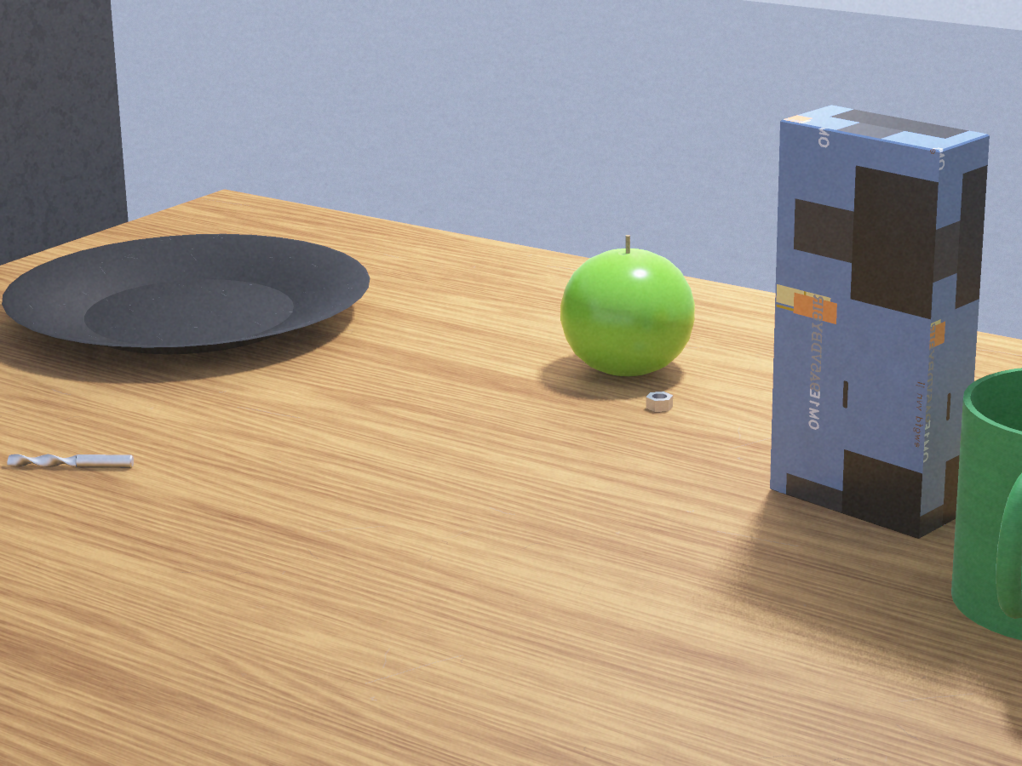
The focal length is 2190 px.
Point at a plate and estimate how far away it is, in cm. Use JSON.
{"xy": [186, 292], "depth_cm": 136.9}
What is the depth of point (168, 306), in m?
1.343
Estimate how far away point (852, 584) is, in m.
0.975
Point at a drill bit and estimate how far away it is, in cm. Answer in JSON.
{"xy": [74, 460], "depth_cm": 111.4}
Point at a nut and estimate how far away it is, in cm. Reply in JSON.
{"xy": [659, 402], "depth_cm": 117.3}
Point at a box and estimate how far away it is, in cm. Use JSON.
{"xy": [875, 313], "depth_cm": 100.0}
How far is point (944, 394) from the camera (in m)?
1.003
